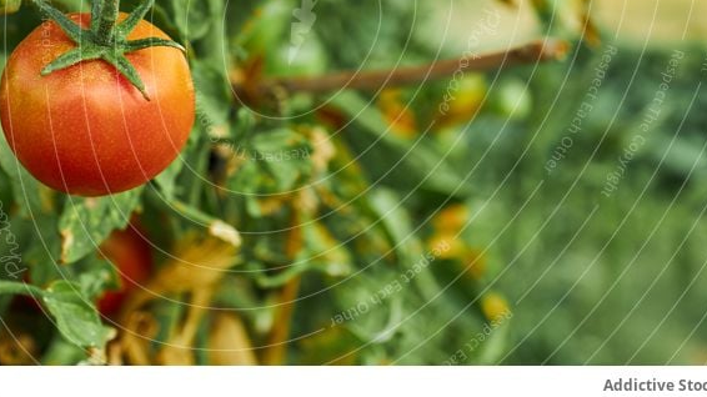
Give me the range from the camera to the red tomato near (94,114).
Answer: 0.543m
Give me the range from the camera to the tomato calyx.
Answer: 0.541m
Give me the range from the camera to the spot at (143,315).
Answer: 0.702m
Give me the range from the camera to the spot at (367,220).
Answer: 0.778m
